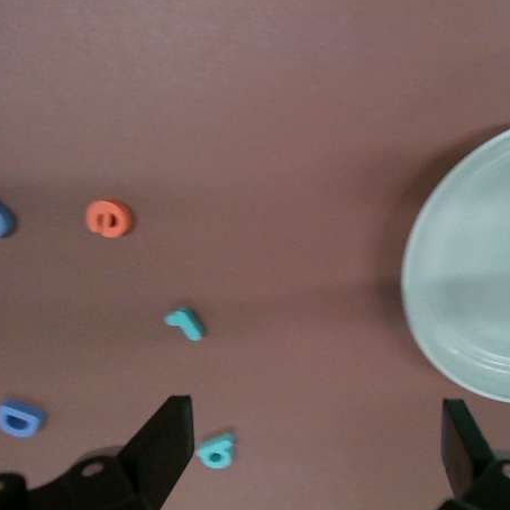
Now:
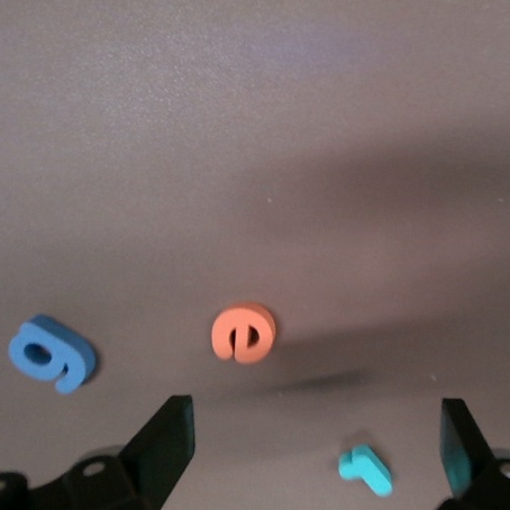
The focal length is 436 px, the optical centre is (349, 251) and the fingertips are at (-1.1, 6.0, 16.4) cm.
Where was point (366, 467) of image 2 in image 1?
[184, 320]
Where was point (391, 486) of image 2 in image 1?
[200, 336]
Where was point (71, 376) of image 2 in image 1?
out of view
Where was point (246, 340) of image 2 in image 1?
[108, 222]
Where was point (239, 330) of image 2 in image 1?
[104, 215]
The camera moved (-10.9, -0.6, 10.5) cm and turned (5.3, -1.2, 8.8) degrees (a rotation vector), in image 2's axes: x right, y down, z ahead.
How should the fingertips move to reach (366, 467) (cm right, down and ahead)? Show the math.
Match in image 1: (184, 320)
Lens distortion: small
Without the rotation = (184, 320) rotated by (-5.3, 1.2, -8.8) degrees = (207, 386)
Parallax in x = 207 - 366 = -159 px
Pixels from centre = 207 - 349 = -142 px
Depth = (focal length * move right - pixels from centre * move ahead) / parallax = (436 * (-10.9) - (-142) * 10.5) / (-159) = (-4752.4 - (-1491)) / (-159) = -3261.4 / (-159) = 20.5 cm
Right of the camera = (x - centre x) * depth / focal length = (366 - 349) * 20.5 / 436 = 0.8 cm
Down from the camera = (y - centre y) * depth / focal length = (467 - 251) * 20.5 / 436 = 10.2 cm
Offset = (right, down, depth) - fingertips = (0.8, 10.2, 20.5) - (-1.1, 6.0, 16.4) = (1.9, 4.2, 4.1) cm
Between the fingers? no
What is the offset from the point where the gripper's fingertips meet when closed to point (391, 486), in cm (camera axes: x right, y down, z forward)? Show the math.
Match in image 1: (200, 336)
Lens distortion: small
Without the rotation = (200, 336) rotated by (-5.3, 1.2, -8.8) degrees = (225, 400)
Parallax in x = 225 - 391 = -166 px
Pixels from centre = 225 - 349 = -124 px
Depth = (focal length * move right - pixels from centre * move ahead) / parallax = (436 * (-10.9) - (-124) * 10.5) / (-166) = (-4752.4 - (-1302)) / (-166) = -3450.4 / (-166) = 20.8 cm
Right of the camera ~ 2.0 cm
Down from the camera ~ 11.4 cm
Offset = (right, down, depth) - fingertips = (2.0, 11.4, 20.8) - (-1.1, 6.0, 16.4) = (3.1, 5.4, 4.4) cm
Between the fingers? no
